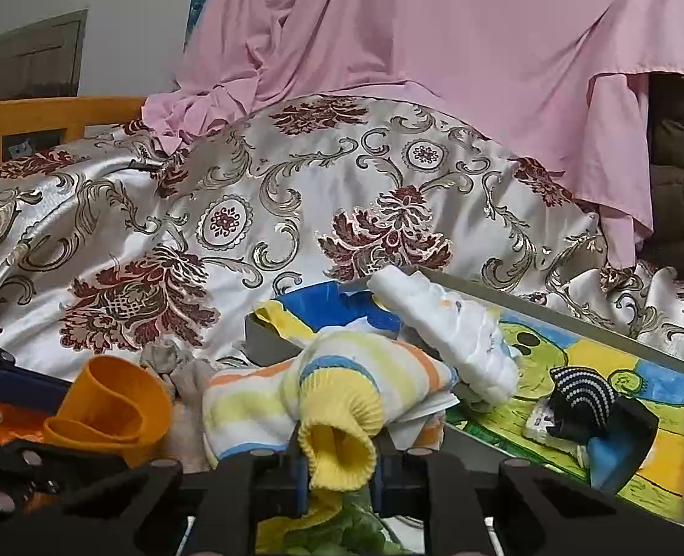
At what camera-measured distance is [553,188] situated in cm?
59.4

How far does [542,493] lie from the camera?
73 millimetres

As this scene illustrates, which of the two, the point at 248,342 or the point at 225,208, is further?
the point at 225,208

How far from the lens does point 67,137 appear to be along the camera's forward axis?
66.0cm

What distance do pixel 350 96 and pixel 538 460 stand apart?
0.668 m

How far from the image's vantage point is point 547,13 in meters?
0.811

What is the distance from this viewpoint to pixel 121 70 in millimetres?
1231

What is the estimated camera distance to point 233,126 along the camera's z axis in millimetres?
682

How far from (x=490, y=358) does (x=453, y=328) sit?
1.23 inches

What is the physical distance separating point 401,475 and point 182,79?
3.953 ft

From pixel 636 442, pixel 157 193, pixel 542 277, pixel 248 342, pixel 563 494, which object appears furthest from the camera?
pixel 157 193

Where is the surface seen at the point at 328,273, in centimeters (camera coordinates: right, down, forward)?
(-1.5, -0.5, 52.1)

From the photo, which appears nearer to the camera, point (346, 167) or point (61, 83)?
point (346, 167)

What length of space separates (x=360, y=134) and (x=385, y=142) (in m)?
0.038

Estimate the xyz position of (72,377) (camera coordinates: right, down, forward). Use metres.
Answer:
(-0.189, 0.065, 0.271)

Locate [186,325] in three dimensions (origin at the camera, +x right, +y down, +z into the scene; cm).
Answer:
(-12.8, 3.8, 35.8)

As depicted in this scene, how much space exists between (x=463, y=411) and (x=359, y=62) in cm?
90.8

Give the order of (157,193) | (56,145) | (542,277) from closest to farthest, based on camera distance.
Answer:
(542,277) → (157,193) → (56,145)

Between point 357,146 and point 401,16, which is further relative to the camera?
point 401,16

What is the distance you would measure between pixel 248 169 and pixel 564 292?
0.419 metres

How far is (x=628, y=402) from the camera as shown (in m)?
0.219

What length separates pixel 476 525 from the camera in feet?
0.205

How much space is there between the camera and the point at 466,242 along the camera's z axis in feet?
1.726
